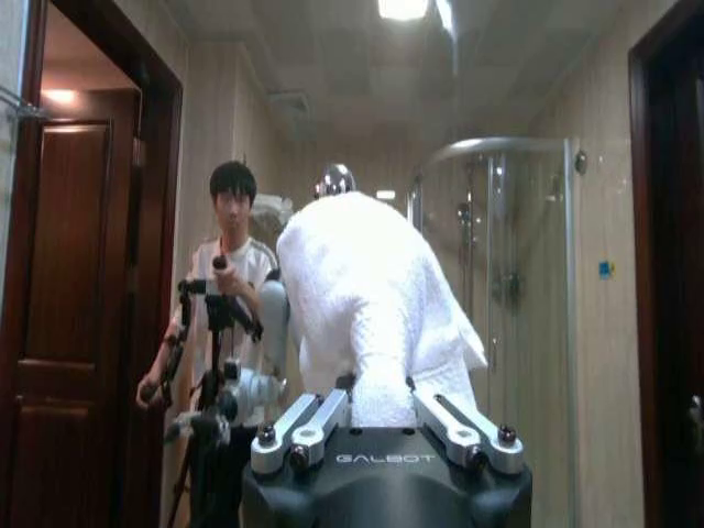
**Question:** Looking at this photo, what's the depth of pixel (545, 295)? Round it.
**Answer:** ~2.3 m.

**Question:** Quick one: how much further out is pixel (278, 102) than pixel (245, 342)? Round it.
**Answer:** ~1.0 m.

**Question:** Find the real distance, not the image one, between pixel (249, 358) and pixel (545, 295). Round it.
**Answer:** ~1.8 m.

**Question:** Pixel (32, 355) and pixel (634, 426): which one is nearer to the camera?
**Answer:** Pixel (634, 426).

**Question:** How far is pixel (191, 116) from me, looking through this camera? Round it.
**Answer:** ~2.0 m.

